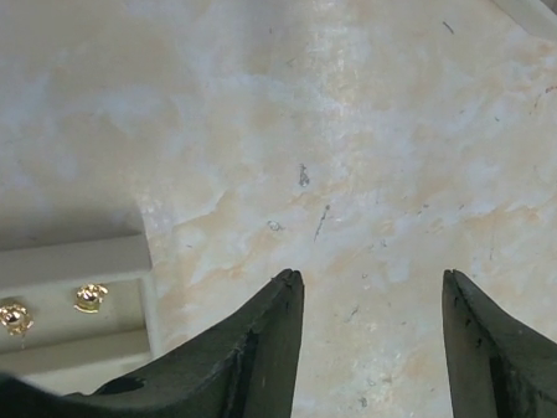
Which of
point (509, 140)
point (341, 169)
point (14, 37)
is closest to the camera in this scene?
point (14, 37)

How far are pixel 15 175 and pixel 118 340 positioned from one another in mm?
75

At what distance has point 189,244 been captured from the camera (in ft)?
0.76

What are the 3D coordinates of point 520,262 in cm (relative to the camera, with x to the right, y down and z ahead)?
(14.2, 3.1, 29.6)

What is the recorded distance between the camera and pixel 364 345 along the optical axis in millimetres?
284

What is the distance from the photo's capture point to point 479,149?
10.10 inches

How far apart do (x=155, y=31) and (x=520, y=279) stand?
238 mm

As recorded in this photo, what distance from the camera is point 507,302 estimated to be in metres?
0.30

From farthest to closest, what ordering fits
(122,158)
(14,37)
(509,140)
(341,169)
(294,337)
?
(509,140) → (341,169) → (122,158) → (14,37) → (294,337)

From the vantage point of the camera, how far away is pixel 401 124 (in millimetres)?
239

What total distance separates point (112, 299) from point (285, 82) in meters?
0.11

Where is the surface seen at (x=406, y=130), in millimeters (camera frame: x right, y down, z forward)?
(59, -36, 241)

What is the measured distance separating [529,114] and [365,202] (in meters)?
0.10

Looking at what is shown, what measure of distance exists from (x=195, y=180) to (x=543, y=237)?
0.20 metres

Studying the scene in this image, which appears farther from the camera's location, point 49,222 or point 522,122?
point 522,122

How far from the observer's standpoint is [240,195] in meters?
0.23

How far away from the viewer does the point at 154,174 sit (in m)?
0.22

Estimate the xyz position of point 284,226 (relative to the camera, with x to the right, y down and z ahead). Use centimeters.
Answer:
(0.4, 0.8, 24.2)

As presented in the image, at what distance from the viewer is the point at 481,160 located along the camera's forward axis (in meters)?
0.26

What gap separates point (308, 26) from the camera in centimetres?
21.1

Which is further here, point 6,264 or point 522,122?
point 522,122

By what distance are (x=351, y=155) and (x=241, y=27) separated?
72 mm

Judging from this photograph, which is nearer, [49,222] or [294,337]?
[294,337]
